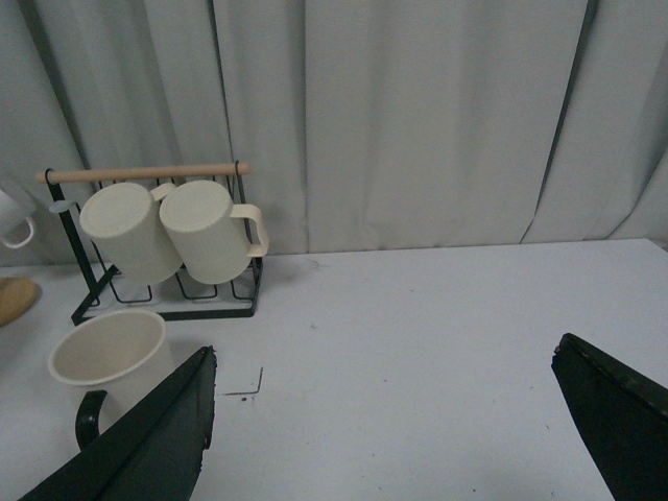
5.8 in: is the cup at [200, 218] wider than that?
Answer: Nope
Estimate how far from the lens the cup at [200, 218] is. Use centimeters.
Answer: 42.5 cm, roughly.
